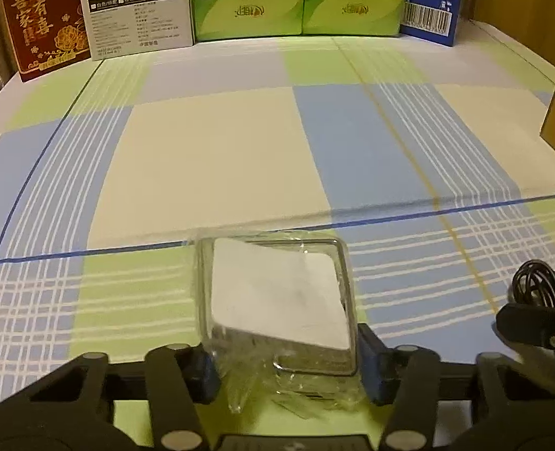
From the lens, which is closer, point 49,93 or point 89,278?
point 89,278

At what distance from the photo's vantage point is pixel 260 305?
137 millimetres

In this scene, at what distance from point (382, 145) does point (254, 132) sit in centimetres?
9.6

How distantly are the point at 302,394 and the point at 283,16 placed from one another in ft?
1.399

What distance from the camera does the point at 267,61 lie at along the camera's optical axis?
0.382m

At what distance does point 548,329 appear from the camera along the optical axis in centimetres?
13.1

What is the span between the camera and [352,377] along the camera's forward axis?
0.130m

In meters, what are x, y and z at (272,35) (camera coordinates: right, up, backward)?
(-0.008, 0.237, -0.437)

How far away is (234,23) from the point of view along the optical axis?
0.419 meters

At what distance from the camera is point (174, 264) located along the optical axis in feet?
0.650

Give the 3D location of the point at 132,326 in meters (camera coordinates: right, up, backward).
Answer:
(-0.070, -0.048, -0.171)

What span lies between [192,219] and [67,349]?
10.3 cm

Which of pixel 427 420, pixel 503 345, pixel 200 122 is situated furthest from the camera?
pixel 200 122

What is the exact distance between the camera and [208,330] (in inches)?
4.90

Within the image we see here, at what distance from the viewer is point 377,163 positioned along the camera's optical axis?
257mm

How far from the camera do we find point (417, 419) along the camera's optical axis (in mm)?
64

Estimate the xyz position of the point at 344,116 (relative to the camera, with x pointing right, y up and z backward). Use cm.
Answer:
(5.4, 8.9, -30.1)

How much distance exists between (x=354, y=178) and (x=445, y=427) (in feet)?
0.534

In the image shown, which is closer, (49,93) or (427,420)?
(427,420)

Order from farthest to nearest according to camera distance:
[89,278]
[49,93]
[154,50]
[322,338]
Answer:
1. [154,50]
2. [49,93]
3. [89,278]
4. [322,338]

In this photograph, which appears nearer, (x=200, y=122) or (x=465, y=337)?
(x=465, y=337)

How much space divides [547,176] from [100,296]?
12.88 inches

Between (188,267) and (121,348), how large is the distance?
55 mm
